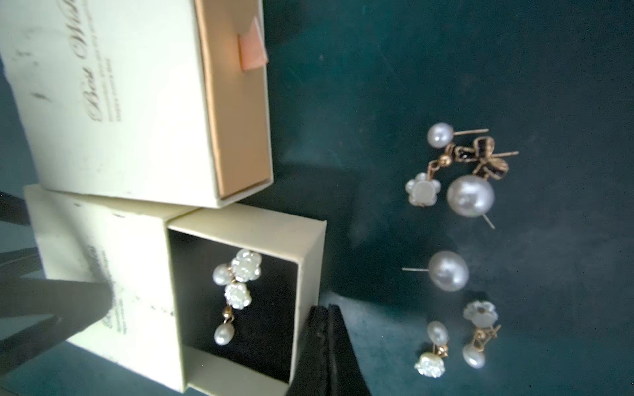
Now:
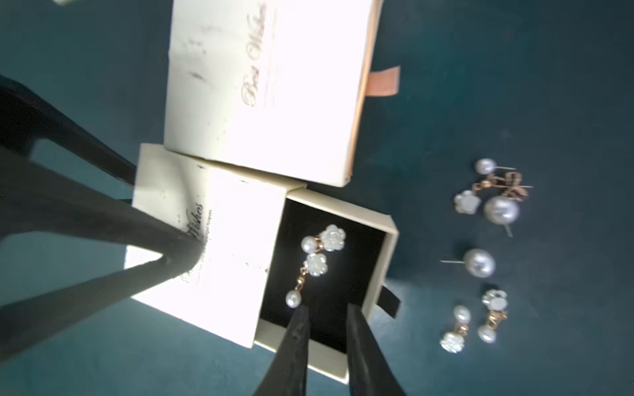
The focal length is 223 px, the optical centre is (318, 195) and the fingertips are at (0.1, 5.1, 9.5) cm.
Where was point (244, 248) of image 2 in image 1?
[145, 291]
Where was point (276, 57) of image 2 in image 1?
[103, 48]
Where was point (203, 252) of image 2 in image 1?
[113, 297]
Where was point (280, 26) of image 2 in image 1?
[93, 2]
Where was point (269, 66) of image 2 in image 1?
[99, 64]
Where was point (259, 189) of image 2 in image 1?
[136, 222]
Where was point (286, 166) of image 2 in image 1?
[158, 191]
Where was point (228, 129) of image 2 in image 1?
[88, 155]
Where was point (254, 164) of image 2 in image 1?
[127, 193]
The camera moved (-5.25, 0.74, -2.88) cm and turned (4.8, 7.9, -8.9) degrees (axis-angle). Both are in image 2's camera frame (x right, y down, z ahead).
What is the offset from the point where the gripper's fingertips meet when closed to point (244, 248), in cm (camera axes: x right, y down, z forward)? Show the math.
Same point in image 1: (145, 291)
Lens distortion: small
Corrected for the turn = (145, 291) rotated by (-4.8, -7.9, 8.9) degrees = (63, 293)
Shift in x = 63 - 244 = -181 px
Pixels from centre = 63 - 318 = -255 px
Depth = (focal length × move right - pixels from centre × move ahead) / shift = (223 × (-5.25) - (-255) × (-2.88)) / (-181) = (-1170.75 - 734.4) / (-181) = -1905.15 / (-181) = 10.5 cm
Right of the camera ≈ -3.5 cm
Down from the camera ≈ 2.3 cm
From the fingertips = (right, down, depth) - fingertips = (-3.5, 2.3, 10.5) - (0.1, 5.1, 9.5) = (-3.6, -2.8, 1.0) cm
Is that point where the fingertips would close? no
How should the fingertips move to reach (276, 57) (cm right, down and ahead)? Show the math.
Same point in image 1: (103, 48)
Lens distortion: small
Corrected for the turn = (103, 48) rotated by (-4.8, -7.9, 8.9) degrees = (79, 19)
Shift in x = 79 - 276 = -197 px
Pixels from centre = 79 - 318 = -239 px
Depth = (focal length × move right - pixels from centre × move ahead) / shift = (223 × (-5.25) - (-239) × (-2.88)) / (-197) = (-1170.75 - 688.32) / (-197) = -1859.07 / (-197) = 9.4 cm
Right of the camera ≈ -1.8 cm
Down from the camera ≈ -5.5 cm
From the fingertips = (right, down, depth) - fingertips = (-1.8, -5.5, 9.4) - (0.1, 5.1, 9.5) = (-1.9, -10.6, -0.1) cm
Is that point where the fingertips would close? no
